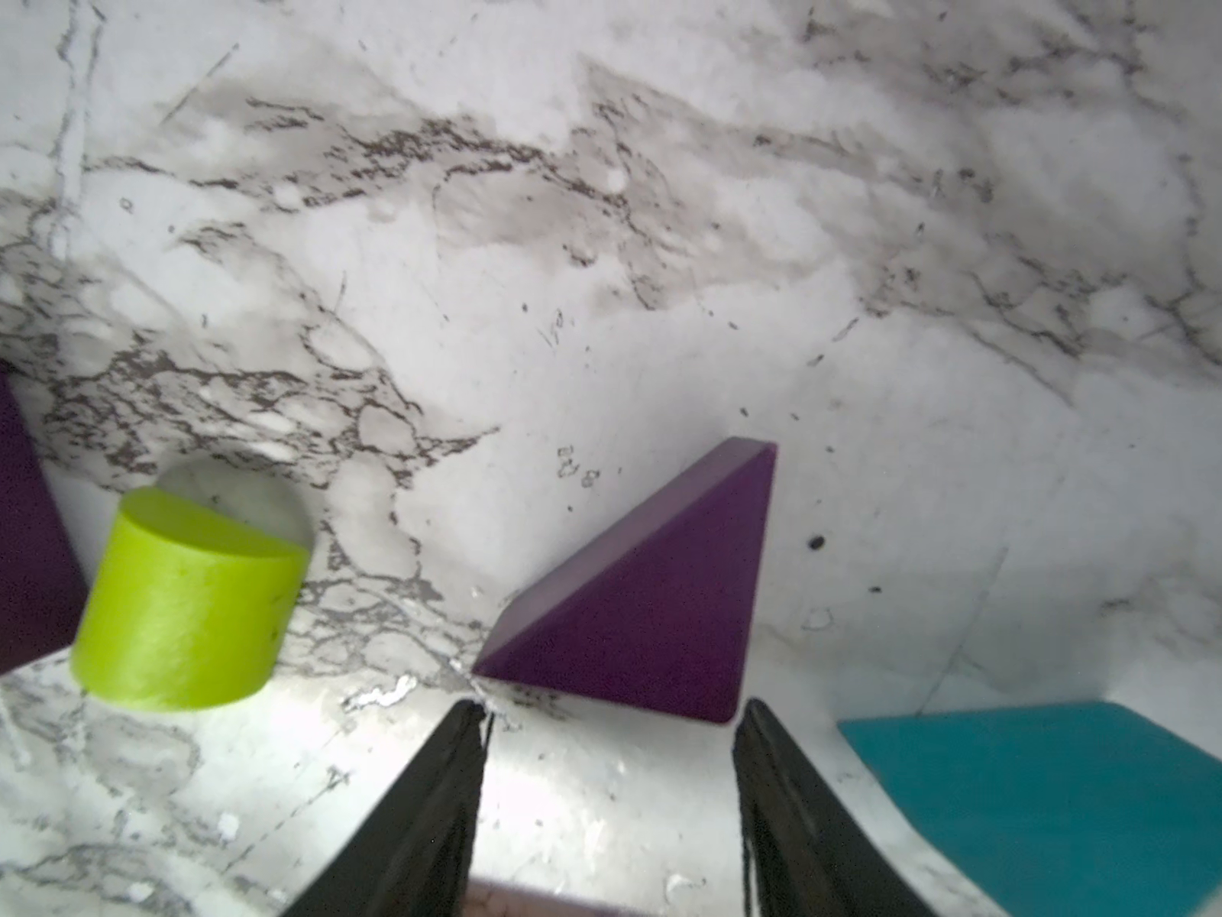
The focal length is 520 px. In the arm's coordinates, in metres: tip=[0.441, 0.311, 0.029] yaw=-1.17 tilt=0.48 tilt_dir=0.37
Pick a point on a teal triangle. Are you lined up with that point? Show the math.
Teal triangle: at (1070, 804)
Where the gripper would land: (618, 710)
Error right in the picture: about 0.074 m
Error up in the picture: about -0.003 m
Picture right, in the arm's axes = (cos(yaw), sin(yaw)) = (cos(-1.17), sin(-1.17)) = (0.390, -0.921)
Picture up, in the arm's axes = (-sin(yaw), cos(yaw)) = (0.921, 0.390)
Move = error right * picture right + error up * picture up = 0.074 * (0.390, -0.921) + (-0.003) * (0.921, 0.390) = (0.026, -0.069) m
Goal = tip + move = (0.441, 0.311) + (0.026, -0.069) = (0.467, 0.242) m
Length of the move = sqrt(0.026^2 + (-0.069)^2) = 0.074 m
Lined up (within 0.02 m)? 0.074 >= 0.02, so no
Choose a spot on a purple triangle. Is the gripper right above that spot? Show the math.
Purple triangle: at (627, 628)
Where the gripper would land: (618, 710)
Error right in the picture: about 0.001 m
Error up in the picture: about 0.022 m
Picture right, in the arm's axes = (cos(yaw), sin(yaw)) = (cos(-1.17), sin(-1.17)) = (0.390, -0.921)
Picture up, in the arm's axes = (-sin(yaw), cos(yaw)) = (0.921, 0.390)
Move = error right * picture right + error up * picture up = 0.001 * (0.390, -0.921) + 0.022 * (0.921, 0.390) = (0.021, 0.008) m
Goal = tip + move = (0.441, 0.311) + (0.021, 0.008) = (0.462, 0.319) m
Length of the move = sqrt(0.021^2 + 0.008^2) = 0.022 m
Lined up (within 0.02 m)? 0.022 >= 0.02, so no
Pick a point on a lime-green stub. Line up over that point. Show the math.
Lime-green stub: at (195, 594)
Where the gripper would land: (618, 710)
Error right in the picture: about -0.076 m
Error up in the picture: about 0.026 m
Picture right, in the arm's axes = (cos(yaw), sin(yaw)) = (cos(-1.17), sin(-1.17)) = (0.390, -0.921)
Picture up, in the arm's axes = (-sin(yaw), cos(yaw)) = (0.921, 0.390)
Move = error right * picture right + error up * picture up = -0.076 * (0.390, -0.921) + 0.026 * (0.921, 0.390) = (-0.006, 0.080) m
Goal = tip + move = (0.441, 0.311) + (-0.006, 0.080) = (0.435, 0.391) m
Length of the move = sqrt((-0.006)^2 + 0.080^2) = 0.080 m
Lined up before moving (within 0.02 m)? 0.080 >= 0.02, so no
